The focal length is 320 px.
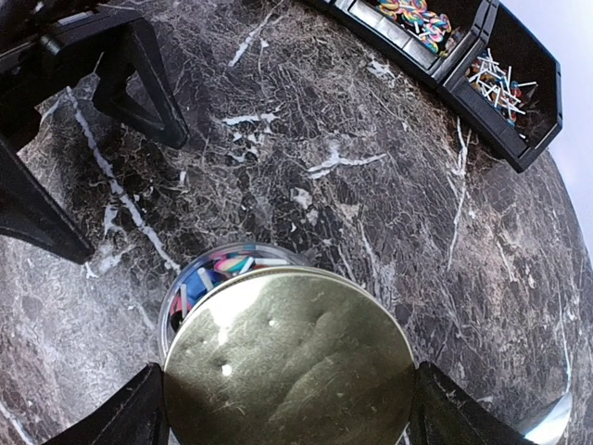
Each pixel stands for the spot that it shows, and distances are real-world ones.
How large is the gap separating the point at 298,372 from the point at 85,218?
17.1 cm

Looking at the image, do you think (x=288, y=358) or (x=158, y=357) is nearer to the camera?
(x=288, y=358)

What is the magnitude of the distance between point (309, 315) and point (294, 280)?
0.011 m

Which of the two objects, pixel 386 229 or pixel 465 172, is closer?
pixel 386 229

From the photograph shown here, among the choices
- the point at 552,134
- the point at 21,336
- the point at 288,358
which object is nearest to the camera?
the point at 288,358

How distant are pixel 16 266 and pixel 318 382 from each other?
0.675 feet

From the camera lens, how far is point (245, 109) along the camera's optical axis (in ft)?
0.737

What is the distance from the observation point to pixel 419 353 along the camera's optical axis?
210mm

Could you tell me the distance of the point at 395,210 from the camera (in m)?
0.234

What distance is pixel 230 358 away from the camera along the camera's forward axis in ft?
0.281

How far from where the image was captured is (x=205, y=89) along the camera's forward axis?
0.222m

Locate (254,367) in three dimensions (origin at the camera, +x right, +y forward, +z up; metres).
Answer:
(-0.010, 0.085, -0.042)

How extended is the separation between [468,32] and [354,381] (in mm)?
283

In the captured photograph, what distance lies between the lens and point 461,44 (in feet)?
0.715

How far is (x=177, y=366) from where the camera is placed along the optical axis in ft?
0.277

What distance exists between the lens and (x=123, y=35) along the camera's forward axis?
0.453 ft

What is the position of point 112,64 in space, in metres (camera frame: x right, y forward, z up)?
(-0.104, 0.153, 0.094)
